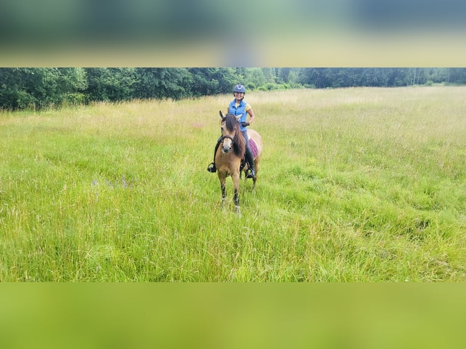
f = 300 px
the riding boot at column 213, row 163 depth from viewpoint = 16 feet.
the rider depth = 14 feet.
